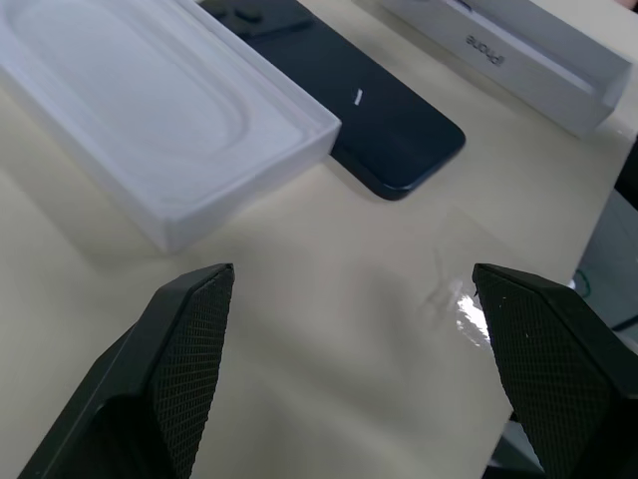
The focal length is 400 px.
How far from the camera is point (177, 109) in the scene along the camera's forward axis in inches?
6.65

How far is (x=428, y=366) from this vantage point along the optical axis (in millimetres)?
138

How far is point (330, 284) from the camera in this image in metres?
0.145

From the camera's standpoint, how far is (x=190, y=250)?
13.7 centimetres

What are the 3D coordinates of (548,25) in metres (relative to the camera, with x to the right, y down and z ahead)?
(0.175, -0.166, 0.295)

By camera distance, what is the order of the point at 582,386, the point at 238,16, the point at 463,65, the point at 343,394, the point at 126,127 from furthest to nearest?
the point at 463,65 → the point at 238,16 → the point at 126,127 → the point at 343,394 → the point at 582,386

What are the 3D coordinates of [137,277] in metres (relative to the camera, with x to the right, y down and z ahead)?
(-0.059, 0.012, 0.127)

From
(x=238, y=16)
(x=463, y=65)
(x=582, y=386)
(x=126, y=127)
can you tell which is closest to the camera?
(x=582, y=386)

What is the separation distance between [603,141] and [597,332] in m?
0.260

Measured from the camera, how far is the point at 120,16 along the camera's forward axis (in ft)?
0.620

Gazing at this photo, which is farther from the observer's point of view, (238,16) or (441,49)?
(441,49)

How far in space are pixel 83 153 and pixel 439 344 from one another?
145 mm

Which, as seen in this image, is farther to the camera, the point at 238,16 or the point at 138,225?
the point at 238,16

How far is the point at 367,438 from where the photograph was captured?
11.9 centimetres

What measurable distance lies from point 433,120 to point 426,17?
0.105m

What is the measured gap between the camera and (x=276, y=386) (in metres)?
0.117

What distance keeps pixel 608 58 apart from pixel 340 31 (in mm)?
208

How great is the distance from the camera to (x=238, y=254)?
0.141m

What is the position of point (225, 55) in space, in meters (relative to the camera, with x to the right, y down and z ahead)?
(-0.047, -0.093, 0.194)

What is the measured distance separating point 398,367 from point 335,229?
5.9cm

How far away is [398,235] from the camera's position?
0.169 metres

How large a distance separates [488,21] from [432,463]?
12.67 inches
